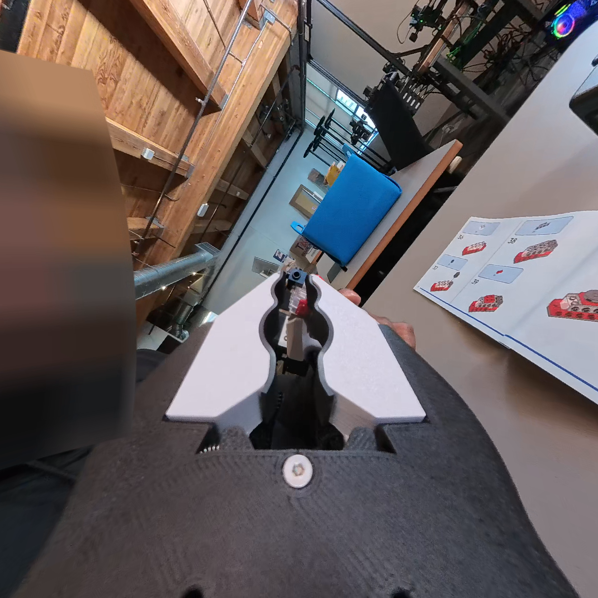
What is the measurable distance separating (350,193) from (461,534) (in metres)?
1.141

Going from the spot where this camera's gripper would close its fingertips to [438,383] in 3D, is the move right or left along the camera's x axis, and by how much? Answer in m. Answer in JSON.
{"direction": "right", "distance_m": 0.043}

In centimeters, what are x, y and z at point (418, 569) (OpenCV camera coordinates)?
(1.9, 4.3, 4.0)

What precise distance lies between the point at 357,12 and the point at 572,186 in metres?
4.585

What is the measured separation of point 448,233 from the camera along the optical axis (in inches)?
15.90

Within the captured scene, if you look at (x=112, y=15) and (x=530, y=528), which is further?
(x=112, y=15)

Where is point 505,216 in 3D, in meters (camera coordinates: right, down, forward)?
(0.255, -0.101, 0.310)

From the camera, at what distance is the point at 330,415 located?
0.240 ft

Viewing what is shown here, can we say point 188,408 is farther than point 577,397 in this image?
No

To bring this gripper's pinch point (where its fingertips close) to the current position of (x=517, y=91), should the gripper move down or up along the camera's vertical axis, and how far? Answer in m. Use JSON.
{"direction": "up", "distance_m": 1.866}

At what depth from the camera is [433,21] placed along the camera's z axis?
1.927 m

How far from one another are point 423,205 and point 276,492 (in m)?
1.186

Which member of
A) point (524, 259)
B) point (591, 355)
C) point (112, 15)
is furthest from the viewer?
point (112, 15)

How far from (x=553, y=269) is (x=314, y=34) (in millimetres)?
5136

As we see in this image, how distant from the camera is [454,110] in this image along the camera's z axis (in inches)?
107.44

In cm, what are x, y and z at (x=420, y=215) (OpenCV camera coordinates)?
(50.0, -34.3, 102.9)

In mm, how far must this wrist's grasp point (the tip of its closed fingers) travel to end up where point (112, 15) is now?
3660

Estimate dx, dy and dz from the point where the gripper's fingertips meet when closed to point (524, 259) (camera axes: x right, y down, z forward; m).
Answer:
(0.217, -0.023, 0.087)

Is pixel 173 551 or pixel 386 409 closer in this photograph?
pixel 173 551

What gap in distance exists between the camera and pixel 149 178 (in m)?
3.908

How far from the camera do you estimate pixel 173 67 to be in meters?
3.124

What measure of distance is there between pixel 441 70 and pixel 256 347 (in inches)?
110.06

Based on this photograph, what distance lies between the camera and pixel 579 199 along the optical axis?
23.6 centimetres

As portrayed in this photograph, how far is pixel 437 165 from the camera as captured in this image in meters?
0.877

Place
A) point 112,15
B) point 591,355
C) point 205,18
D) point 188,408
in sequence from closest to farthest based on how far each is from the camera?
point 188,408 → point 591,355 → point 112,15 → point 205,18

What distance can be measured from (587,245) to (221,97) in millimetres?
4944

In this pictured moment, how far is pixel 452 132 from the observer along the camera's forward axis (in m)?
3.490
